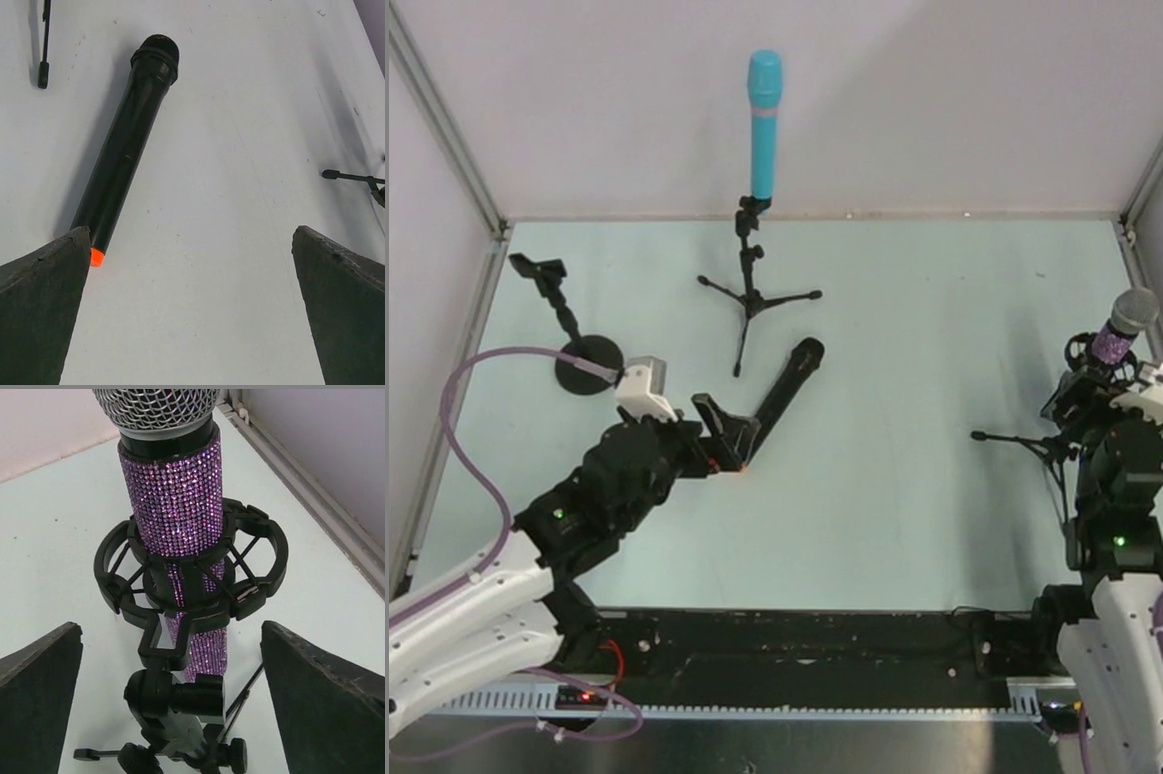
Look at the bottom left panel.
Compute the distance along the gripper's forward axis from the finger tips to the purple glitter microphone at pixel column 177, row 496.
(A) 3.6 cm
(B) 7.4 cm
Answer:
A
